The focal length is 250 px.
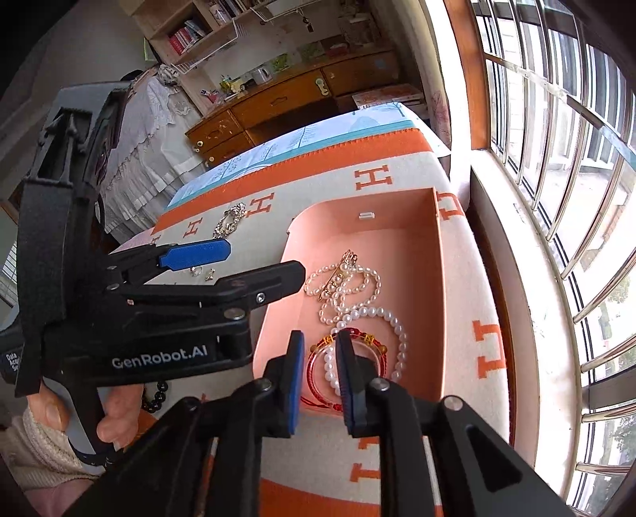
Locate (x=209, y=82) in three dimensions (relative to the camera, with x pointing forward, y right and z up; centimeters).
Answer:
(116.0, -75.5, 132.4)

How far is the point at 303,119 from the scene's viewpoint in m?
1.071

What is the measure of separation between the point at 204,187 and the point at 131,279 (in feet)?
1.601

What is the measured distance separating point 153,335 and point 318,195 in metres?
0.280

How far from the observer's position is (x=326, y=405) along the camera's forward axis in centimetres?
16.0

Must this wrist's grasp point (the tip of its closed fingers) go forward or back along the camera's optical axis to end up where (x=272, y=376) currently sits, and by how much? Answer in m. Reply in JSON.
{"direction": "back", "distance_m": 0.043}

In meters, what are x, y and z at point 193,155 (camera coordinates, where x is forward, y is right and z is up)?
(1.239, -0.782, 0.736)

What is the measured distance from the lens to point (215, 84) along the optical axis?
3.882 ft

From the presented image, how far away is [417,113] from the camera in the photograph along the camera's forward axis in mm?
655

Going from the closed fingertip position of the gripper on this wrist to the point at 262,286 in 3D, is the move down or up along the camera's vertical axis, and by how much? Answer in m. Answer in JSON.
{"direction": "up", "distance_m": 0.030}

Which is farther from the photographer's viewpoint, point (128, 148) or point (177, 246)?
point (128, 148)

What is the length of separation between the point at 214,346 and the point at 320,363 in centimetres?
12.2

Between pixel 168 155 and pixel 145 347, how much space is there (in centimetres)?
152.5

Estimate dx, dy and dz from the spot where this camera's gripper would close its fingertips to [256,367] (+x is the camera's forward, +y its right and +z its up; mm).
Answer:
(32, -46, -30)

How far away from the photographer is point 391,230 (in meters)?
0.224

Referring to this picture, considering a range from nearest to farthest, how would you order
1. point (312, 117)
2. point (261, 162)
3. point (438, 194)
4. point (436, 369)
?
point (436, 369)
point (438, 194)
point (261, 162)
point (312, 117)

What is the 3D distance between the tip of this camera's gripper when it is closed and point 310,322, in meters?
0.083

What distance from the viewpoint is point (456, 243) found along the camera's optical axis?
195 mm

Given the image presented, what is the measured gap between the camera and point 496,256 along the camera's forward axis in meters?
0.634

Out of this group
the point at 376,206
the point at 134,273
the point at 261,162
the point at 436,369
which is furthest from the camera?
the point at 261,162

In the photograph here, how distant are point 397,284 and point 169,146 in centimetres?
152.6

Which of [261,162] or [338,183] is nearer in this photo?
[338,183]

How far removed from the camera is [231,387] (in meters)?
0.211

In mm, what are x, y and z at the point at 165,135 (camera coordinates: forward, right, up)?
(1065, -915, 828)

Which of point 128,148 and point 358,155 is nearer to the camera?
point 358,155

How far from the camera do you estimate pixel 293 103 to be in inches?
36.70

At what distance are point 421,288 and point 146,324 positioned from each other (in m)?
0.187
